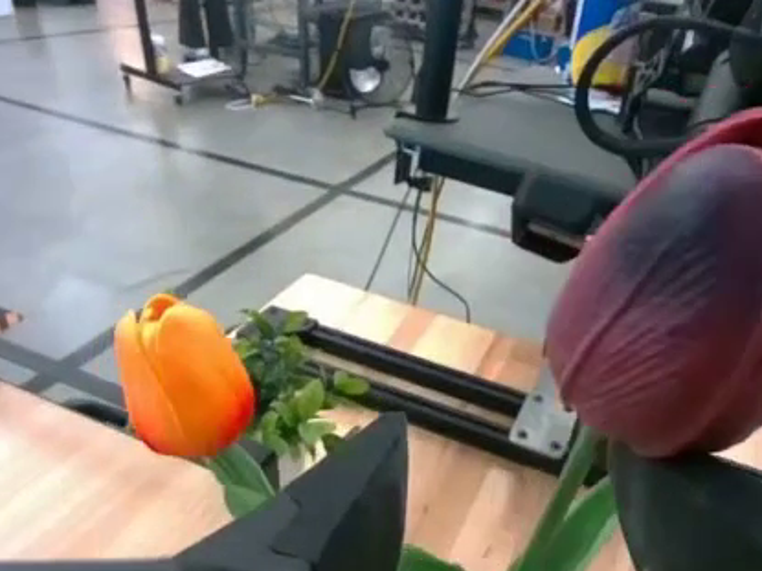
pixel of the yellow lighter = No yellow lighter in view
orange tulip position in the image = (180, 375)
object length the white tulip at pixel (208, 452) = White tulip not found
